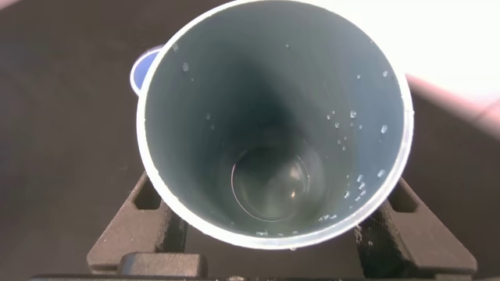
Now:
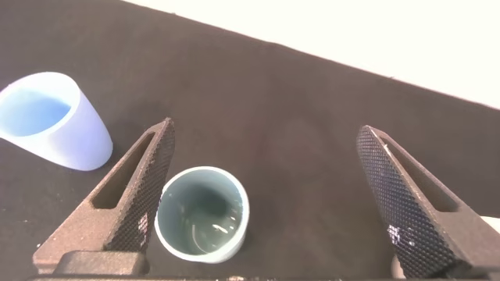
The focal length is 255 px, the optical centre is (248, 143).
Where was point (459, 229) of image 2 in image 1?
on the gripper
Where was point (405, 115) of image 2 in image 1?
[487, 157]
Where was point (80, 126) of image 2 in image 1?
hidden
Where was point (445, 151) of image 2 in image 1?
out of view
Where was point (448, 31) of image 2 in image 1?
out of view
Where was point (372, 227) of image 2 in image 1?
hidden
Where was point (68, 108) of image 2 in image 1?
hidden
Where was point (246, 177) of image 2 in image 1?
hidden
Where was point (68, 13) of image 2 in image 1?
out of view
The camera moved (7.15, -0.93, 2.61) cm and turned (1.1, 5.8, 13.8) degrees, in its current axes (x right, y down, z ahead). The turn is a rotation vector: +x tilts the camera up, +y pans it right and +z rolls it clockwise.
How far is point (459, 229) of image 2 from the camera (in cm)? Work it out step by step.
Match in image 1: it moves with the camera, so can't triangulate
Depth ≈ 7.6 cm
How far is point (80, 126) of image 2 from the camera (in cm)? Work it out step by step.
Match in image 1: hidden, so can't triangulate
Depth ≈ 24.7 cm
